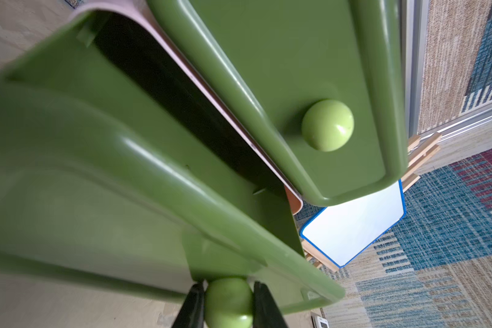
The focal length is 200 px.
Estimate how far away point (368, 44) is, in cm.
7.8
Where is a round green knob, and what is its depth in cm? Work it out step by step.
Position in the image: (328, 120)
Endpoints: (302, 125), (353, 125)
Size in the image = 353 - 302 = 51 px
Real size ≈ 2.3 cm
Depth = focal length * real size / size in the image = 200 * 2.3 / 51 = 9.0 cm
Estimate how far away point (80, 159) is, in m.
0.043
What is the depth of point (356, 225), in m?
0.447
